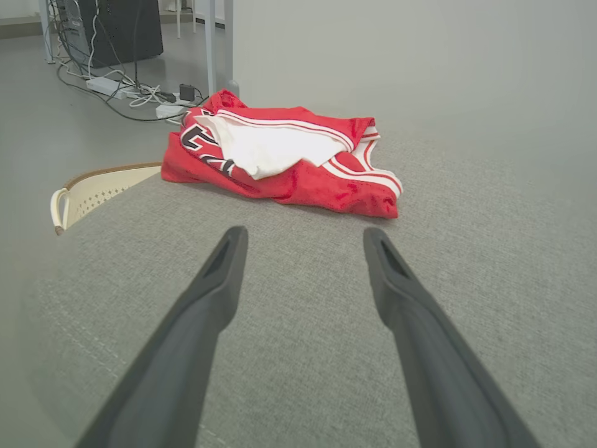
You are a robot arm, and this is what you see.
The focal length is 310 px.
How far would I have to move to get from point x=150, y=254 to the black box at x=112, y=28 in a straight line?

190.5 cm

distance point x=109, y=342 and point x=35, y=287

7.5 cm

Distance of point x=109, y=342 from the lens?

17.2 cm

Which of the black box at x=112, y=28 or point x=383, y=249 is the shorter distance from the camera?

point x=383, y=249

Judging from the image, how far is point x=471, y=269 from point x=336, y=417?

14.1 cm

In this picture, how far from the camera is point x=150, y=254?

21.7 cm

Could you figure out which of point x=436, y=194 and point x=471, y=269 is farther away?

point x=436, y=194

